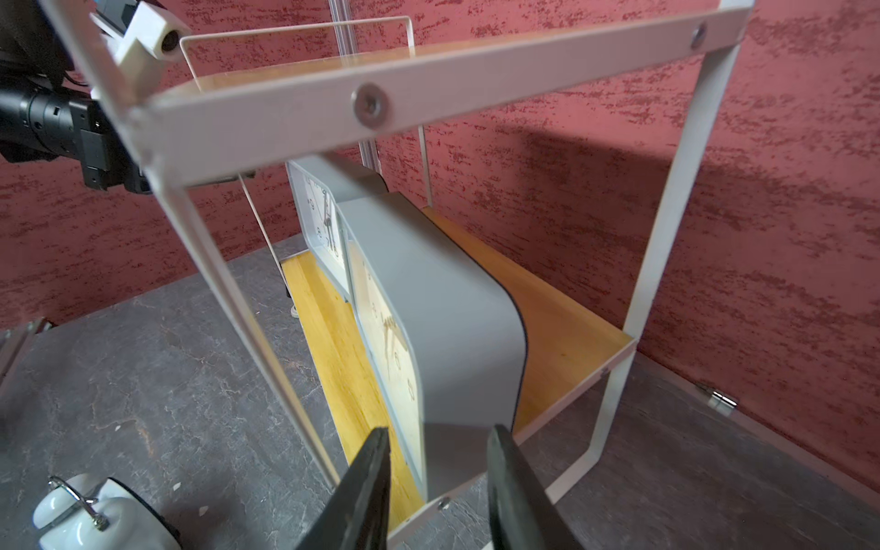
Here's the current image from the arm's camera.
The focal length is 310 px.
Question: which direction should the robot hand go, and how much, to face the grey rectangular alarm clock at [355, 180] straight on
Answer: left: 60 millimetres; up: 41 millimetres

Question: What's the depth to the grey casing at [453, 310]?
Answer: 109 millimetres

Question: how far sideways is the grey casing at [453, 310] from the tool tip
Answer: right: 6 millimetres

Question: Measured only along the gripper's pointing direction, how far away from the fingertips is the grey rectangular alarm clock at [355, 180]?
Answer: 169 millimetres

Question: Which way in the onboard image, up or down, gets the tool pointing at the grey casing at [453, 310]?
Answer: up

